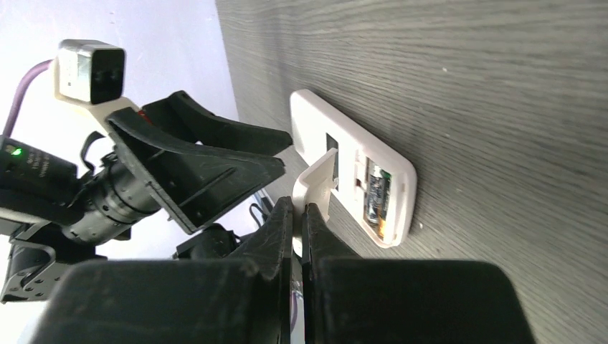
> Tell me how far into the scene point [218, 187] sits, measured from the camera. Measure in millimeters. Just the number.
231
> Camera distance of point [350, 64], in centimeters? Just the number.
17.9
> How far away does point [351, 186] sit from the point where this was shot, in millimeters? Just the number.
181
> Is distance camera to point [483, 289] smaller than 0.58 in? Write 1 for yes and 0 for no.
0
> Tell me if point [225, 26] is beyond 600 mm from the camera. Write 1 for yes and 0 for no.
0
